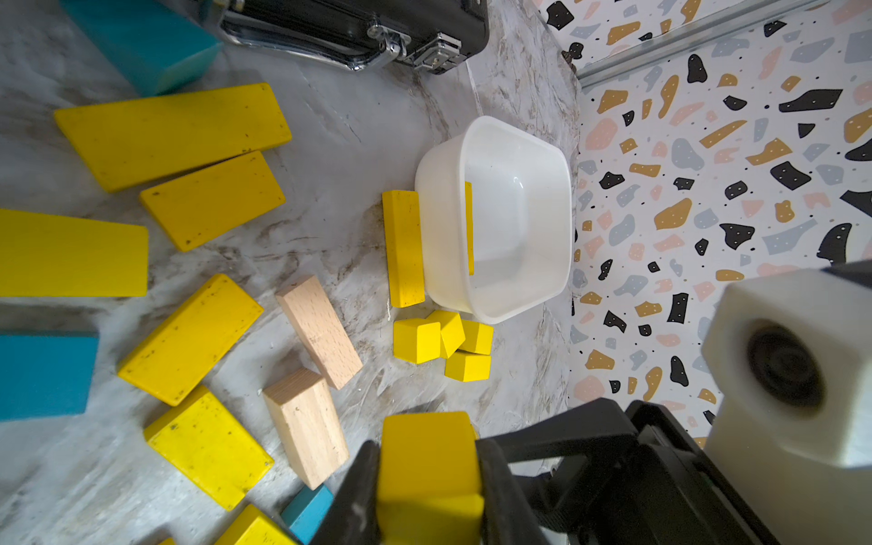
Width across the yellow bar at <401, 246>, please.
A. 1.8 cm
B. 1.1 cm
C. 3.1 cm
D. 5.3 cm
C
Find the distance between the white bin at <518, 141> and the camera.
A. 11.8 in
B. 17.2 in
A
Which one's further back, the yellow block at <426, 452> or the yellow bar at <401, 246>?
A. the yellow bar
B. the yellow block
A
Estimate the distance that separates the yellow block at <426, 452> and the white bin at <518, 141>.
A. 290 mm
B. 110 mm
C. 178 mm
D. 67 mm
A
